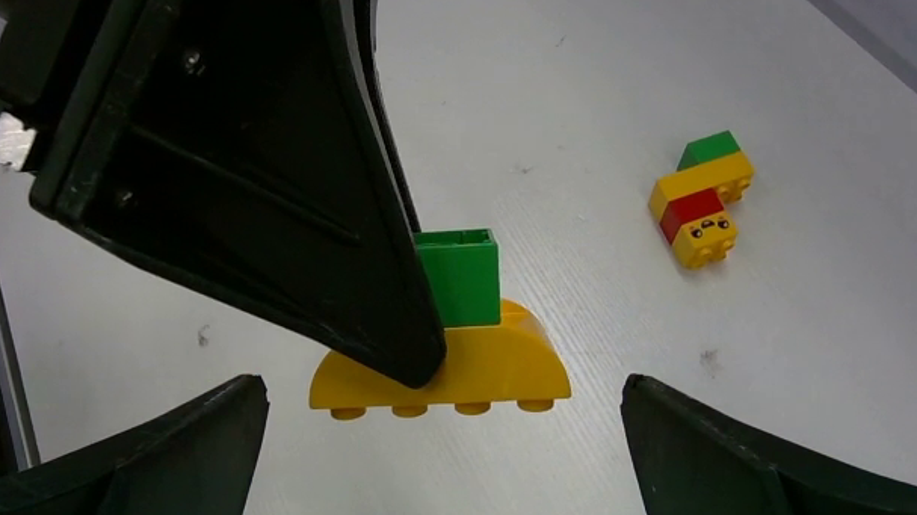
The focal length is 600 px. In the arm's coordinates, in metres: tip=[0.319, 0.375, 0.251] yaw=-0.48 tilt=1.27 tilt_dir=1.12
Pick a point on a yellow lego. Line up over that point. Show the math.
Yellow lego: pixel (703, 242)
Going straight down, the gripper lands at: (440, 387)
Offset right in the image ≈ 0.146 m
Offset up in the image ≈ 0.150 m
Image right, in the arm's axes = (cos(yaw), sin(yaw)) = (cos(-0.48), sin(-0.48)) = (0.887, -0.462)
Image up, in the arm's axes = (-sin(yaw), cos(yaw)) = (0.462, 0.887)
Move = offset right * image right + offset up * image up = 0.146 * (0.887, -0.462) + 0.150 * (0.462, 0.887) = (0.199, 0.066) m
Target = tip + move = (0.319, 0.375) + (0.199, 0.066) = (0.518, 0.441) m
Distance to move = sqrt(0.199^2 + 0.066^2) = 0.210 m
Lined up already (within 0.02 m)? 0.210 >= 0.02, so no
